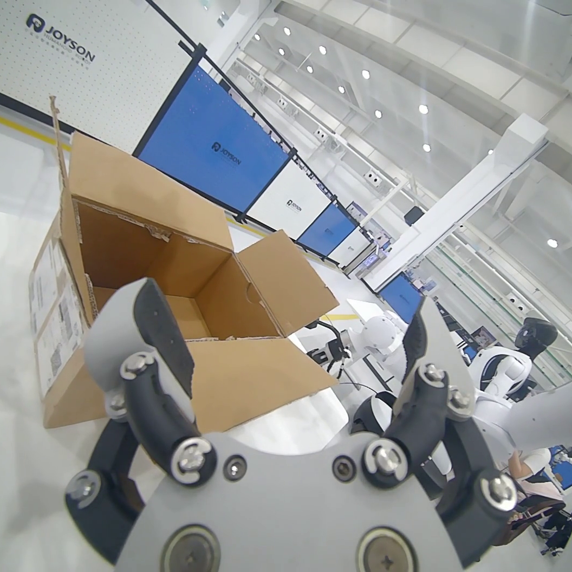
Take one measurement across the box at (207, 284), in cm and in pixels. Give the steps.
Physical size ≈ 46.9 cm
Opposite edges: (30, 279), (327, 288)
Size in the image = √((327 - 30)² + (288 - 279)²) = 297 px
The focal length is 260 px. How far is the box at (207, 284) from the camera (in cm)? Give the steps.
Depth = focal length · physical size / size in the image = 260 · 46.9 / 297 = 41.1 cm
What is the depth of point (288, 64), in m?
6.89
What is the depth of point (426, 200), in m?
6.39
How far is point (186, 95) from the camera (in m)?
2.09
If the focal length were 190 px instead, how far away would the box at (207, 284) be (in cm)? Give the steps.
Depth = focal length · physical size / size in the image = 190 · 46.9 / 297 = 30.0 cm
